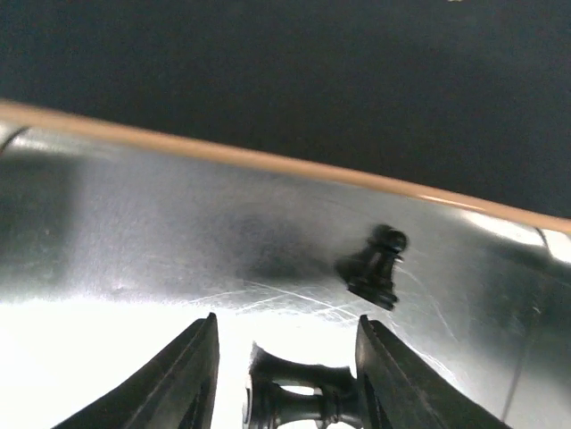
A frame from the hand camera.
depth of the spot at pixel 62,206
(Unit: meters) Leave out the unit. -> 0.108
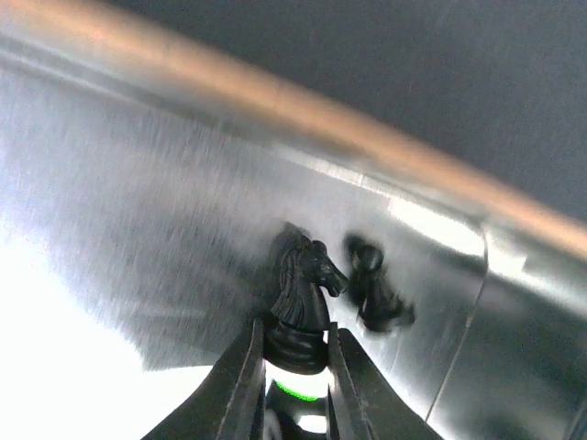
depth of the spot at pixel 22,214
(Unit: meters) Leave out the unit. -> 0.075
